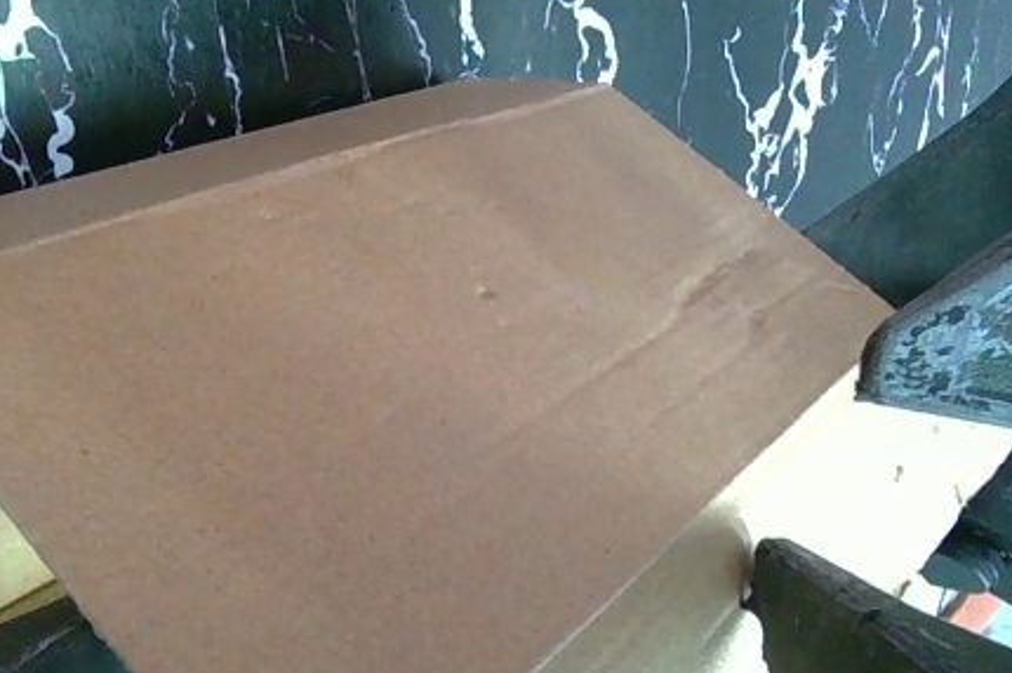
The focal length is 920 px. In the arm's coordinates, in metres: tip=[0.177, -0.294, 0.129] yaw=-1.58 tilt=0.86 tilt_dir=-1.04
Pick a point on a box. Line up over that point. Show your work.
Box: pixel (398, 415)
Going straight down, the gripper lands at: (481, 553)
Offset right in the image ≈ -0.014 m
Offset up in the image ≈ 0.029 m
Image right, in the arm's axes = (cos(yaw), sin(yaw)) = (cos(-1.58), sin(-1.58)) = (-0.009, -1.000)
Image up, in the arm's axes = (-sin(yaw), cos(yaw)) = (1.000, -0.009)
Move = offset right × image right + offset up × image up = -0.014 × (-0.009, -1.000) + 0.029 × (1.000, -0.009) = (0.029, 0.014) m
New position = tip + move = (0.177, -0.294) + (0.029, 0.014) = (0.206, -0.280) m
Length of the move = √(0.029² + 0.014²) = 0.032 m
Lined up already (within 0.02 m)? 0.032 ≥ 0.02, so no
